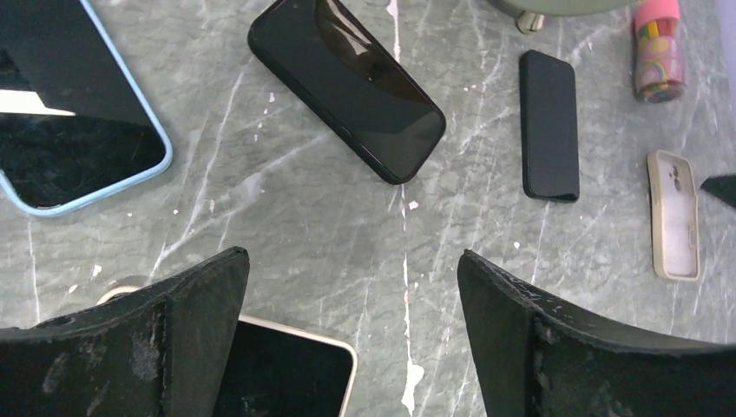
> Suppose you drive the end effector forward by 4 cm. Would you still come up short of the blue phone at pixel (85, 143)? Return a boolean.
True
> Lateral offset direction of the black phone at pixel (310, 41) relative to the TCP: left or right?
Left
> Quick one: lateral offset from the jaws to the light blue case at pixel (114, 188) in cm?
12.7 cm to the left
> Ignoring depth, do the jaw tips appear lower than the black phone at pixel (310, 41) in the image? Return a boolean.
True
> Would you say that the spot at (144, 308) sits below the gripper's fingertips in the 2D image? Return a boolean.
True
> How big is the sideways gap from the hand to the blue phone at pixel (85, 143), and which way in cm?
14.0 cm to the left
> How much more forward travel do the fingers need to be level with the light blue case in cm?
5.0 cm
